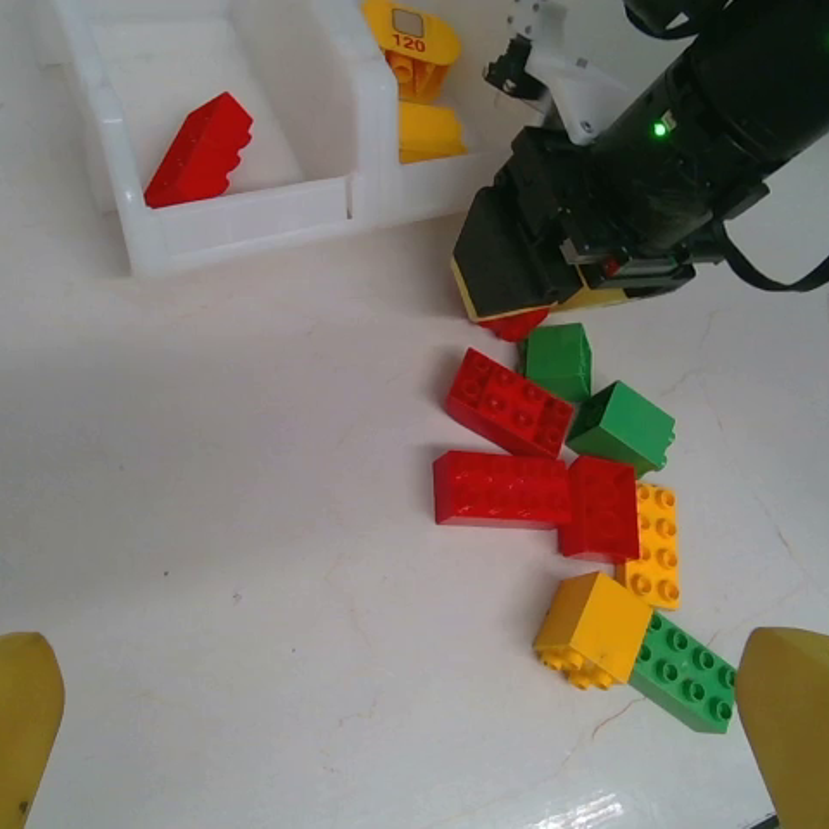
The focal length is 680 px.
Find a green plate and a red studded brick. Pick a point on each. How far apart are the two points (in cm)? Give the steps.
Green plate: at (683, 670), depth ≈ 31.5 cm
Red studded brick: at (512, 403), depth ≈ 33.7 cm
Offset across the image ≈ 14.7 cm
Depth offset = 33.7 - 31.5 = 2.2 cm
Distance = √(offset across the image² + depth offset²) = √(14.7² + 2.2²) = 14.9 cm
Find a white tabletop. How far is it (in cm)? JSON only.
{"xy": [178, 520], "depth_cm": 28.5}
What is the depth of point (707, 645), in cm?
34.7
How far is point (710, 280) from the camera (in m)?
0.446
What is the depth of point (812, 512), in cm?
40.3
